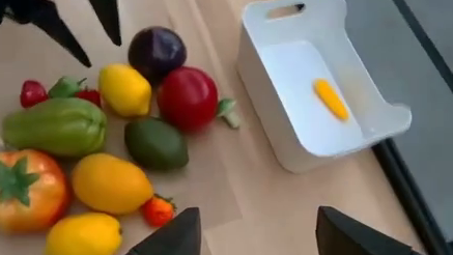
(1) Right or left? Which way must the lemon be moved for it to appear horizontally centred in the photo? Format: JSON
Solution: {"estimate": "right"}
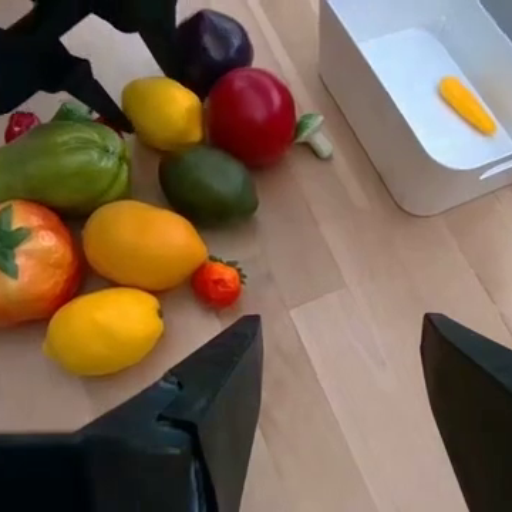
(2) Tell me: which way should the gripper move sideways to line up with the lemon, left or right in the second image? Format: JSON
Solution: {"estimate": "left"}
